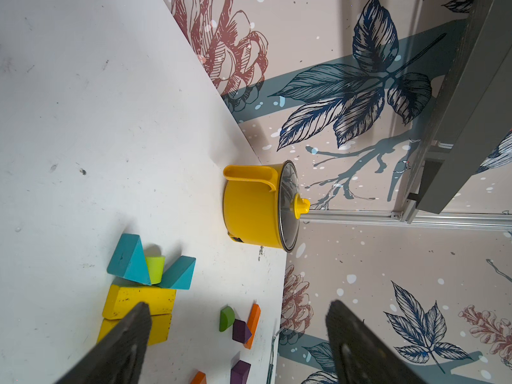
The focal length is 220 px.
(1) Direction check: does moving the yellow block at (125, 296) to the yellow pot at (263, 205) mean going left or right in the image?
Solution: Right.
(2) The yellow block at (125, 296) stays put while the yellow pot at (263, 205) is moved to it. Is that move closer to the camera or farther from the camera?
Solution: Closer.
(3) From the yellow pot at (263, 205), which vertical direction in the image leads to the yellow block at (125, 296)? Say up or down.
Solution: Down.
